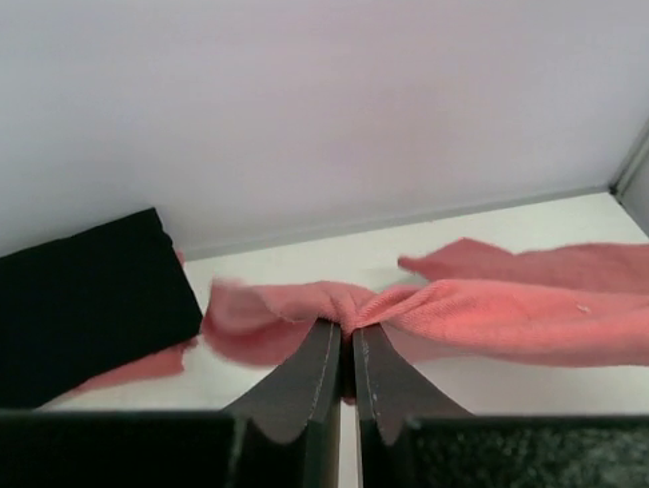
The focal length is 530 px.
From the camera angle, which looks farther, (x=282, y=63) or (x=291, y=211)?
(x=291, y=211)

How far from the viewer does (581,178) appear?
41.02 inches

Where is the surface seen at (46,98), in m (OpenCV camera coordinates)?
(-0.330, -0.173, 0.642)

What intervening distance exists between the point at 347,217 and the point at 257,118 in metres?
0.275

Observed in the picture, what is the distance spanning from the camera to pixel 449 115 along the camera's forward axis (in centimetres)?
82.3

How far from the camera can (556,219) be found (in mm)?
976

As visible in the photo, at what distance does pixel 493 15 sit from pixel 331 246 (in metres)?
0.429

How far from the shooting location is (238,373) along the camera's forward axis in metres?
0.735

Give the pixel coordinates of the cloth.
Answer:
(565, 314)

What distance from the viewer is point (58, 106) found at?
25.74 inches

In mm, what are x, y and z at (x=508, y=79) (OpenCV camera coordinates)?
(285, -255, 801)

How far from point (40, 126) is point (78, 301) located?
0.746ft

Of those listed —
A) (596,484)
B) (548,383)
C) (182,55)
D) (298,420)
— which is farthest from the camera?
(548,383)

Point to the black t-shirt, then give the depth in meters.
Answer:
(72, 308), 0.708 meters

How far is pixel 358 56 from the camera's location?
27.78 inches

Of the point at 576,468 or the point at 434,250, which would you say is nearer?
the point at 576,468

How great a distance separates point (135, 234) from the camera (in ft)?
2.552

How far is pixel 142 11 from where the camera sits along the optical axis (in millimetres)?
596

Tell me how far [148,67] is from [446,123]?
0.451 meters
